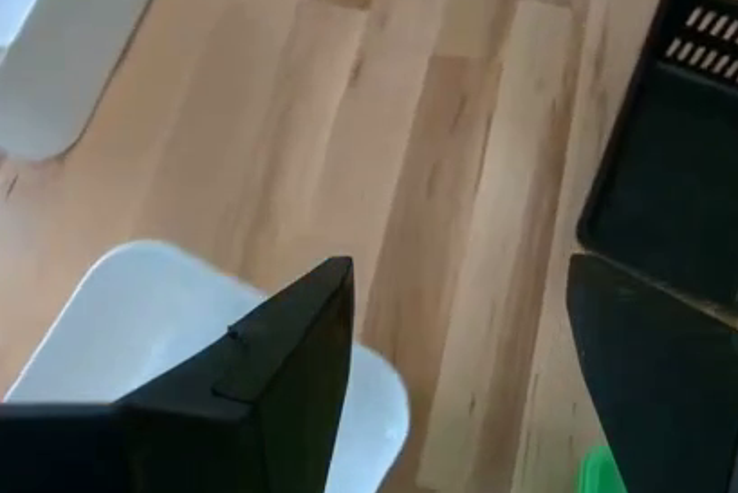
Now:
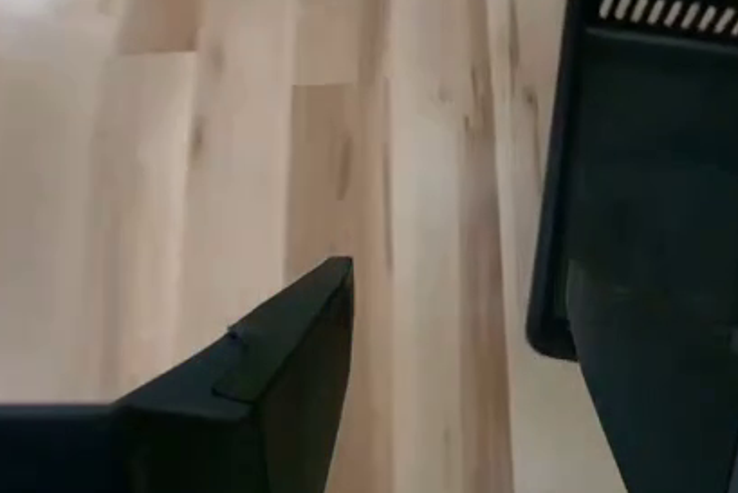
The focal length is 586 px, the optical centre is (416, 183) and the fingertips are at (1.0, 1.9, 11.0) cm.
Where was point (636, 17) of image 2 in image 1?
[693, 60]
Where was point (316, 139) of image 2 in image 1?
[441, 92]
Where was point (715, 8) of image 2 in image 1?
out of view
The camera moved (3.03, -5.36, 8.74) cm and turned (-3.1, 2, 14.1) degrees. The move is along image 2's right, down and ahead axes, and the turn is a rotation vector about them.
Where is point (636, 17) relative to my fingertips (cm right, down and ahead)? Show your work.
In image 1: (693, 60)
Lens distortion: small
Without the rotation = (693, 60) rotated by (3.1, -2, -14.1) degrees = (631, -33)
Disparity in y = -33 − 17 = -50 px
Pixels from centre = -33 − 183 = -216 px
Depth = (focal length × move down − pixels from centre × move ahead) ÷ disparity = (586 × (-5.36) − (-216) × 8.74) ÷ (-50) = (-3140.96 − (-1887.84)) ÷ (-50) = -1253.12 ÷ (-50) = 25.1 cm
Right of the camera = (x − centre x) × depth ÷ focal length = (636 − 416) × 25.1 ÷ 586 = 9.4 cm
Down from the camera = (y − centre y) × depth ÷ focal length = (17 − 183) × 25.1 ÷ 586 = -7.1 cm
Offset = (right, down, depth) − fingertips = (9.4, -7.1, 25.1) − (1.0, 1.9, 11.0) = (8.4, -9.0, 14.1) cm
Between the fingers? no
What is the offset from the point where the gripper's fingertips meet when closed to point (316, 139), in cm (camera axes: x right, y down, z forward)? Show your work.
In image 1: (441, 92)
Lens distortion: small
Without the rotation = (441, 92) rotated by (3.1, -2, -14.1) degrees = (394, 59)
Disparity in y = 59 − 139 = -80 px
Pixels from centre = 59 − 183 = -124 px
Depth = (focal length × move down − pixels from centre × move ahead) ÷ disparity = (586 × (-5.36) − (-124) × 8.74) ÷ (-80) = (-3140.96 − (-1083.76)) ÷ (-80) = -2057.2 ÷ (-80) = 25.7 cm
Right of the camera = (x − centre x) × depth ÷ focal length = (316 − 416) × 25.7 ÷ 586 = -4.4 cm
Down from the camera = (y − centre y) × depth ÷ focal length = (139 − 183) × 25.7 ÷ 586 = -1.9 cm
Offset = (right, down, depth) − fingertips = (-4.4, -1.9, 25.7) − (1.0, 1.9, 11.0) = (-5.4, -3.8, 14.7) cm
Between the fingers? no
